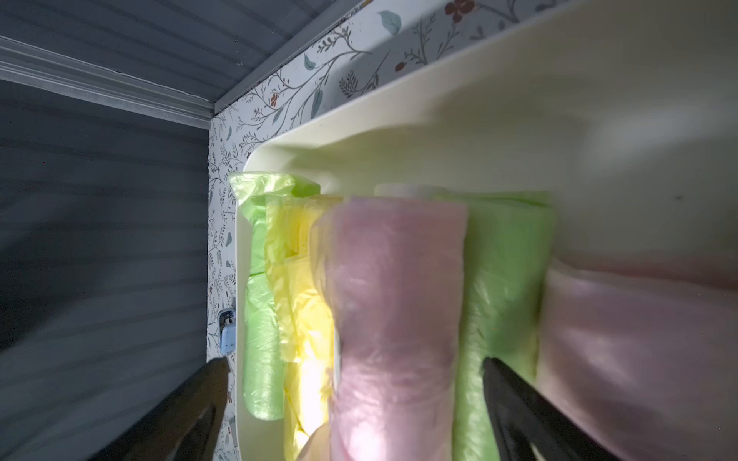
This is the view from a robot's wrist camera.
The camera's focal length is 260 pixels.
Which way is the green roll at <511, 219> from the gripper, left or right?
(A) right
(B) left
(A) right
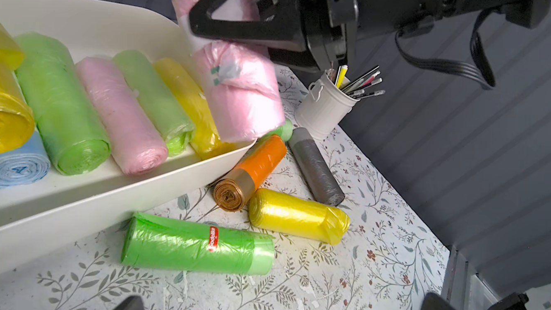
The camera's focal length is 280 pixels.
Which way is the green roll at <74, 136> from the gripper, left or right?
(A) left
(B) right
(A) left
